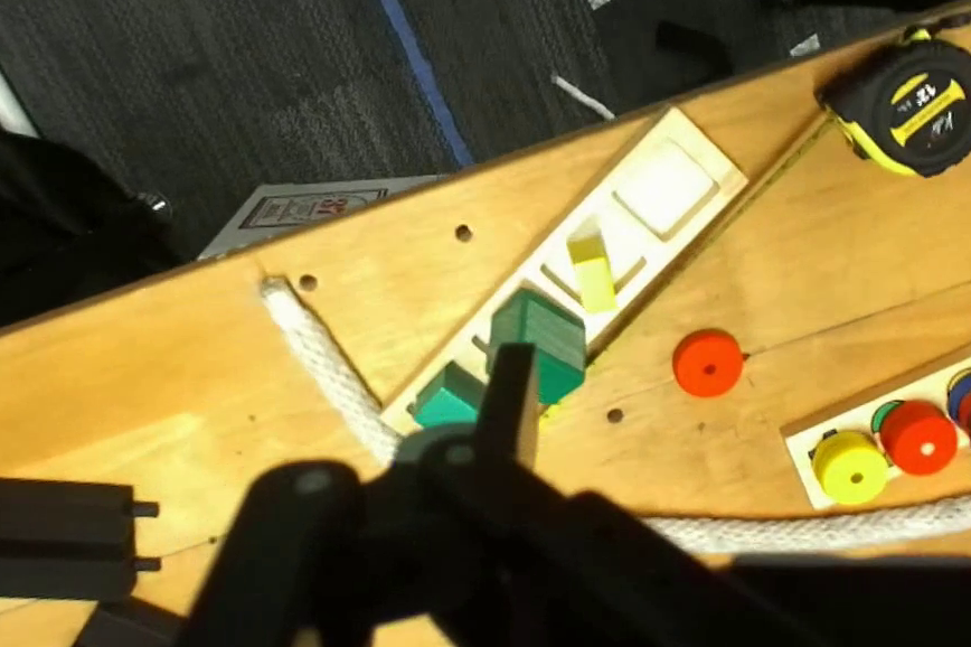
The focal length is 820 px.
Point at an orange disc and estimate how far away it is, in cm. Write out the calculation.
Pixel: (708, 349)
Endpoints: (672, 363), (742, 363)
Apparent span = 742 − 672 = 70 px
True span ≈ 3.8 cm
Distance from the camera = focal length × true span / apparent span = 820 × 3.8 / 70 = 44.5 cm
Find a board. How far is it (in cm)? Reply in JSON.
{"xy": [673, 181], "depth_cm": 40.5}
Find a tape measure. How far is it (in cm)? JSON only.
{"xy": [912, 103], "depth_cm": 37.1}
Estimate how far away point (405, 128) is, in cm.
126.6
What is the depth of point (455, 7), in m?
1.22
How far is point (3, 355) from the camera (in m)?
0.40
